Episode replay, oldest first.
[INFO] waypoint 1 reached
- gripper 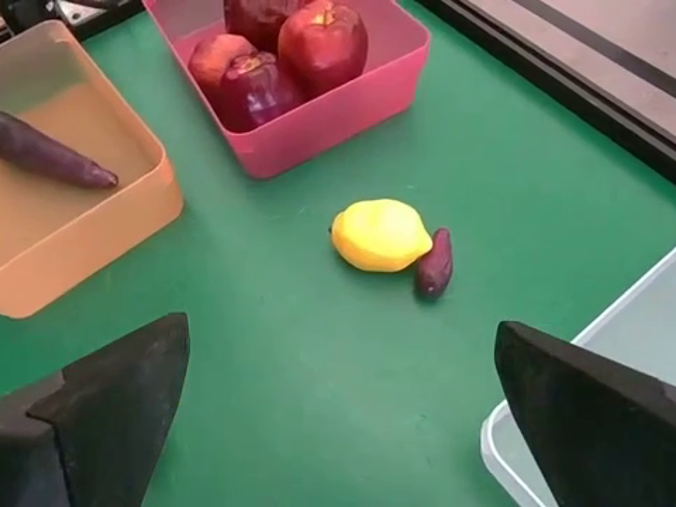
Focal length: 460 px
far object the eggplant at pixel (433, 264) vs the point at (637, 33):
the point at (637, 33)
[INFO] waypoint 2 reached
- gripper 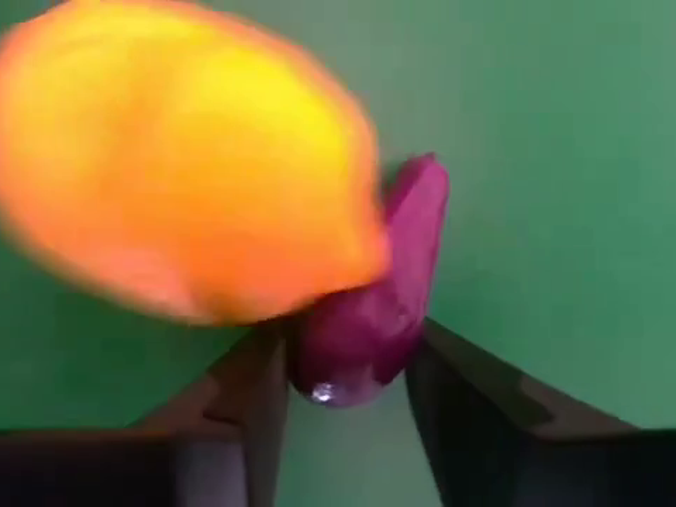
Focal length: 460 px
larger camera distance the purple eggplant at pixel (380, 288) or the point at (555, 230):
the point at (555, 230)
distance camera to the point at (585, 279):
123 mm
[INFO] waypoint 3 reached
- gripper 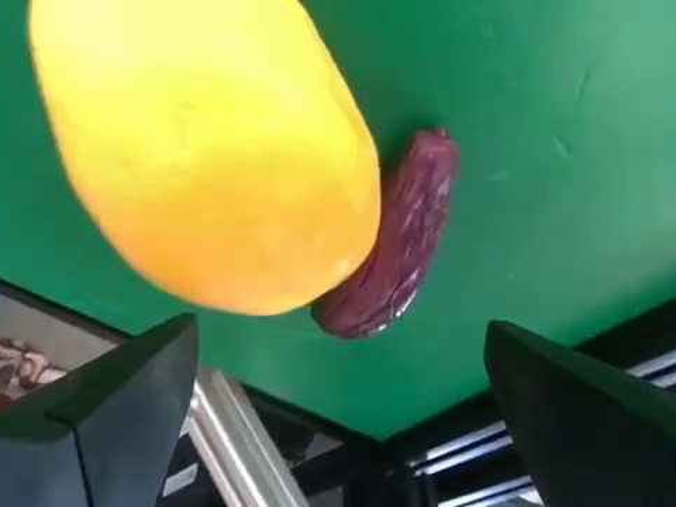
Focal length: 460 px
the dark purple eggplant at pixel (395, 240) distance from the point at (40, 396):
75 mm
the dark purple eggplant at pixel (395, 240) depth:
106 mm
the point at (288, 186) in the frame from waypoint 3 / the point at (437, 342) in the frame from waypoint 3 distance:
109 mm
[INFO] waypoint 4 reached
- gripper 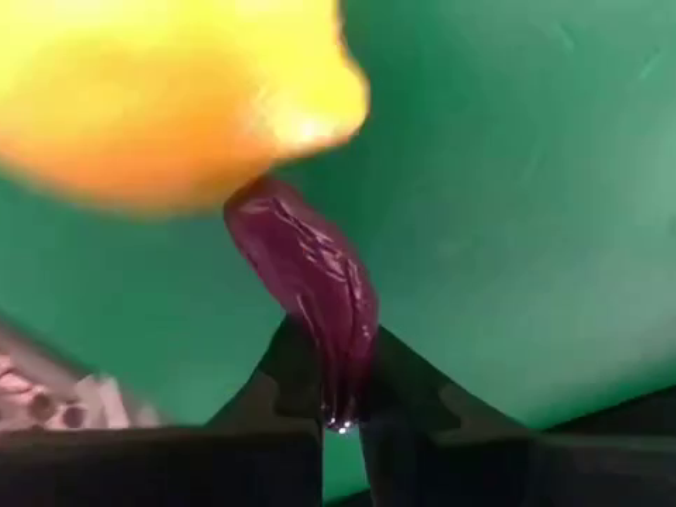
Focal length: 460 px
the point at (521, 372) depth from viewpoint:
138 mm
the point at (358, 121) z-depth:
92 mm
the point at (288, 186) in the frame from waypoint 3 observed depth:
73 mm
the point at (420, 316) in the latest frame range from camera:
127 mm
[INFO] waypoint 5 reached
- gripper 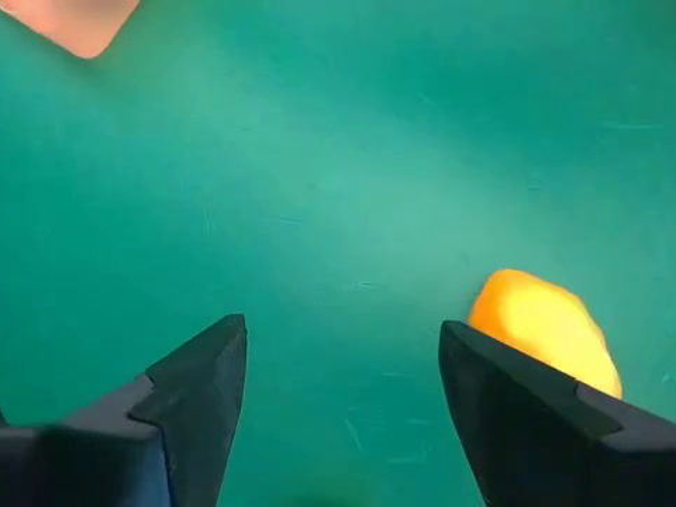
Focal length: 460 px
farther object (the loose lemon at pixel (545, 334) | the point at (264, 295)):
the point at (264, 295)
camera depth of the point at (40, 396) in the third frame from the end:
62 mm
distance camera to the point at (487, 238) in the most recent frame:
256 mm
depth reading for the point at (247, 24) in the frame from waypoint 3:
62 mm
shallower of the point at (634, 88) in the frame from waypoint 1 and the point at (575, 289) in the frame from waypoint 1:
the point at (575, 289) in the frame from waypoint 1
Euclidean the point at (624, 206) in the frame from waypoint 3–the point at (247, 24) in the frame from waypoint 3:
110 mm
